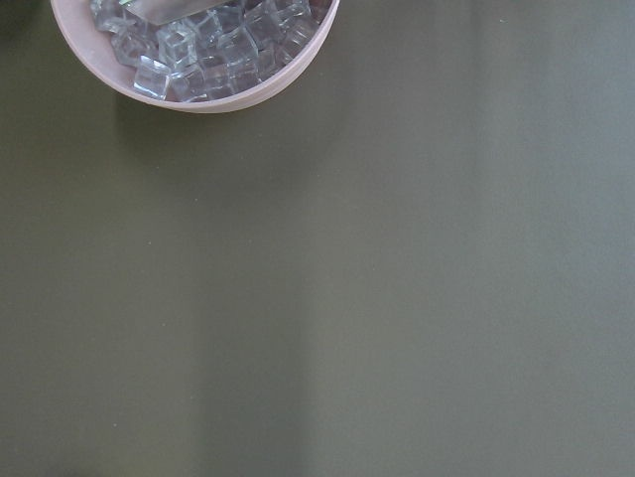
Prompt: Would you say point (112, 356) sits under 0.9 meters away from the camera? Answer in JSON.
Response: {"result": true}

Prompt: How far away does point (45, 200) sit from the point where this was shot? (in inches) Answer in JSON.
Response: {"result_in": 15.7}

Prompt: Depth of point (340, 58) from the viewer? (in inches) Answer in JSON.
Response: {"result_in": 14.9}

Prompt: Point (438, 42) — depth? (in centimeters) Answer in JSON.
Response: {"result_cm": 37.1}

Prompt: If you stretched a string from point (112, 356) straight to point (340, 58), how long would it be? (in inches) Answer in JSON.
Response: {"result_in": 12.4}

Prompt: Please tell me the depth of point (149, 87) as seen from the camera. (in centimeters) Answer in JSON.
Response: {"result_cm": 32.8}

